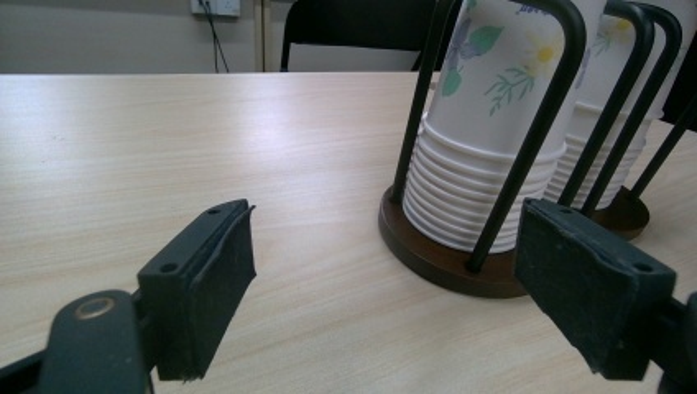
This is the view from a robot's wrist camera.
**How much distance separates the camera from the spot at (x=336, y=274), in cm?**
18.0

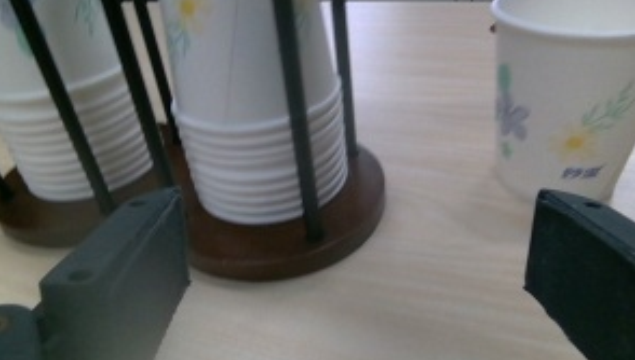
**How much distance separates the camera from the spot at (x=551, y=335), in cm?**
15.4

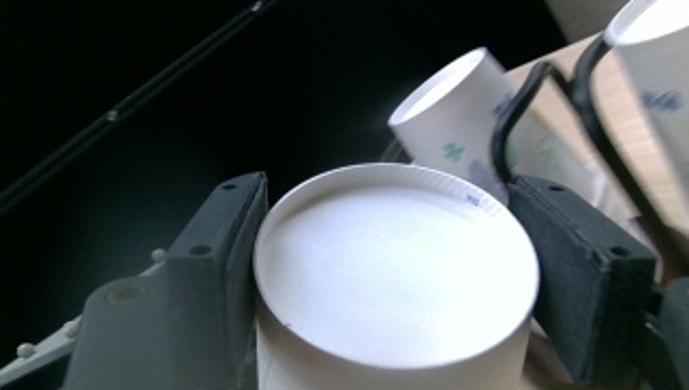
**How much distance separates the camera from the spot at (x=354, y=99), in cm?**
143.6

